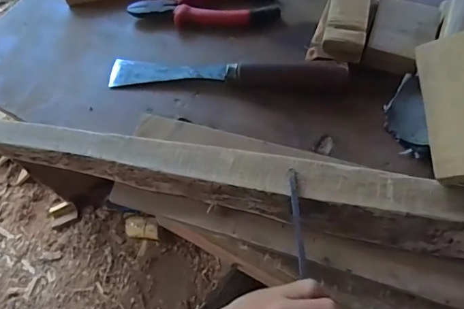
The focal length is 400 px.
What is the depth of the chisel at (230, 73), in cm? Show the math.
Edges: (109, 74), (349, 73)
Real size ≈ 26.7 cm
Size in pixels = sqrt((349 - 109)^2 + (74 - 73)^2) = 240 px
Distance = focal length * real size / size in pixels = 400 * 26.7 / 240 = 44.5 cm
